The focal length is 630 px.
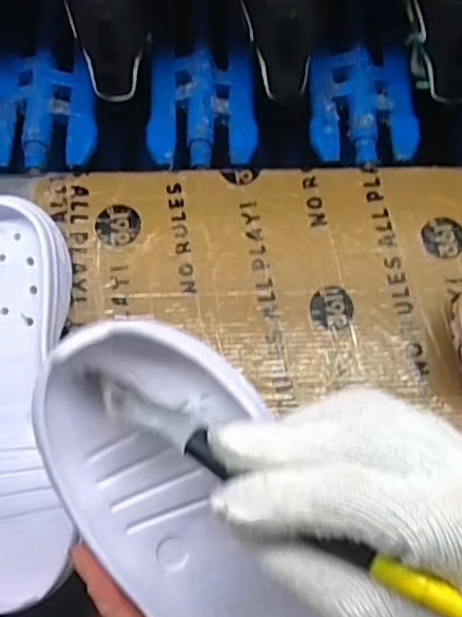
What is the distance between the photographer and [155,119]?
1.823ft

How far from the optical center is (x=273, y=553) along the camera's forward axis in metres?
0.222

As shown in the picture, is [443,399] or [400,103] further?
[400,103]

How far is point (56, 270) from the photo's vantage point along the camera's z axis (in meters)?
0.440

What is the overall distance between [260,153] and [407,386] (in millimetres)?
244

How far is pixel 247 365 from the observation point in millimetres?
444

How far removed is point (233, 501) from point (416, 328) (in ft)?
0.910

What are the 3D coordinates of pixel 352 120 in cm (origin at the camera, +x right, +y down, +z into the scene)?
(10.5, -16.1, 54.9)

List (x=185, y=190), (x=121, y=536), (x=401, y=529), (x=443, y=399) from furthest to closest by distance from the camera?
1. (x=185, y=190)
2. (x=443, y=399)
3. (x=121, y=536)
4. (x=401, y=529)

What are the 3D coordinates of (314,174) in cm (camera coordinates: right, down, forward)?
(6.5, -10.3, 49.1)

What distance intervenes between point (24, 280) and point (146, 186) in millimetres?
117

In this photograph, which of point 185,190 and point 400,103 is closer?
point 185,190

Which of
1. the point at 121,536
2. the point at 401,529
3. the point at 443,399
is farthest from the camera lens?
the point at 443,399

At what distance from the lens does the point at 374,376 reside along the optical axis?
17.34 inches

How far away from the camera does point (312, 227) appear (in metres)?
0.478

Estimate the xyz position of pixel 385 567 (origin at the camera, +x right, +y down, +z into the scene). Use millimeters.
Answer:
(52, 87, 209)

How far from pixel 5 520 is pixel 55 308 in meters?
0.142

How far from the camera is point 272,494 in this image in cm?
21.1

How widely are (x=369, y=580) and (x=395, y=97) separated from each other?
17.77 inches

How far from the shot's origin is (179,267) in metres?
0.468

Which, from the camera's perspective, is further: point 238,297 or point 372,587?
point 238,297

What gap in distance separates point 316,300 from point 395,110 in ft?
0.677

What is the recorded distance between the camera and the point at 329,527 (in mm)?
204
